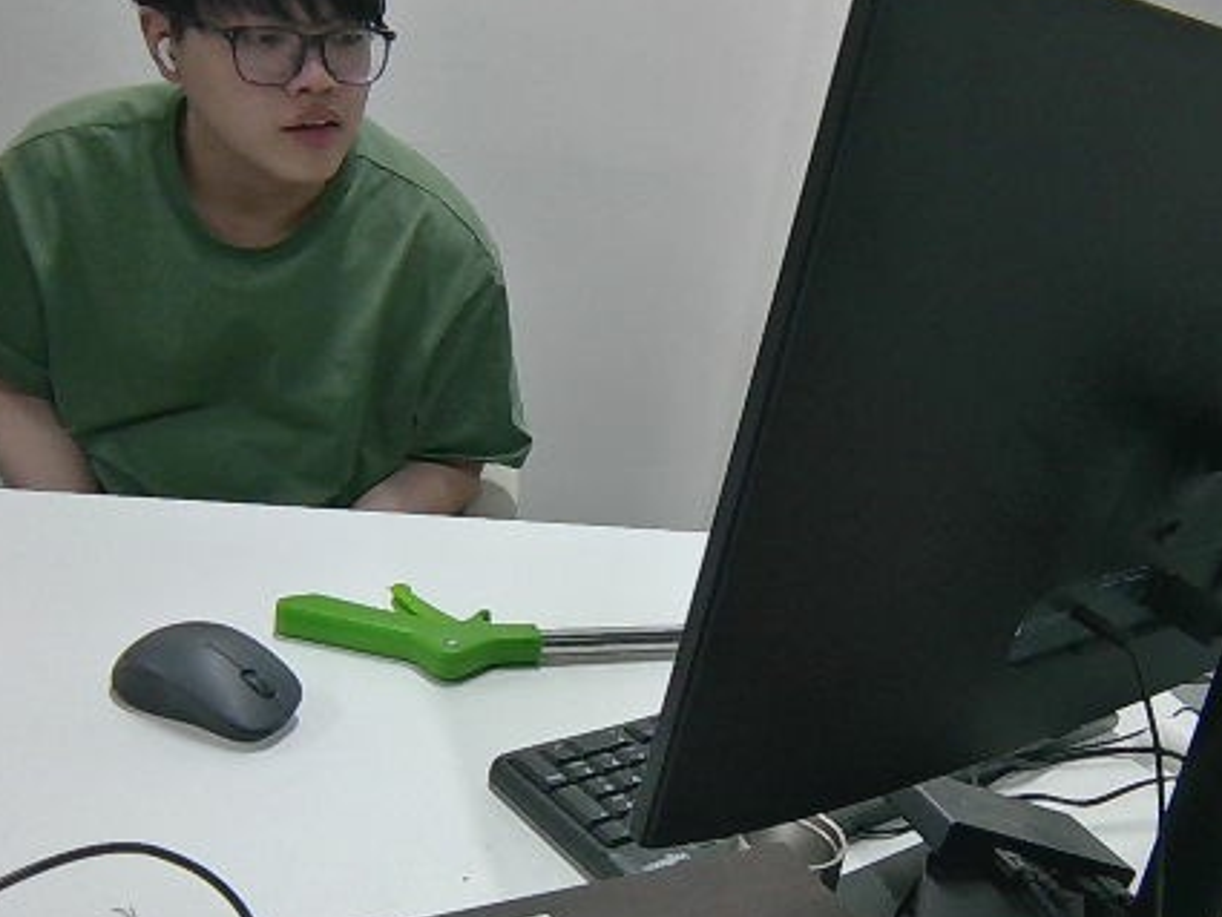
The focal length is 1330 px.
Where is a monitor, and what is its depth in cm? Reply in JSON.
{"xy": [1096, 222], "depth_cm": 46.6}
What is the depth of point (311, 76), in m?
1.061
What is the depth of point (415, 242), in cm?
124.2
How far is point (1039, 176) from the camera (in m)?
0.434
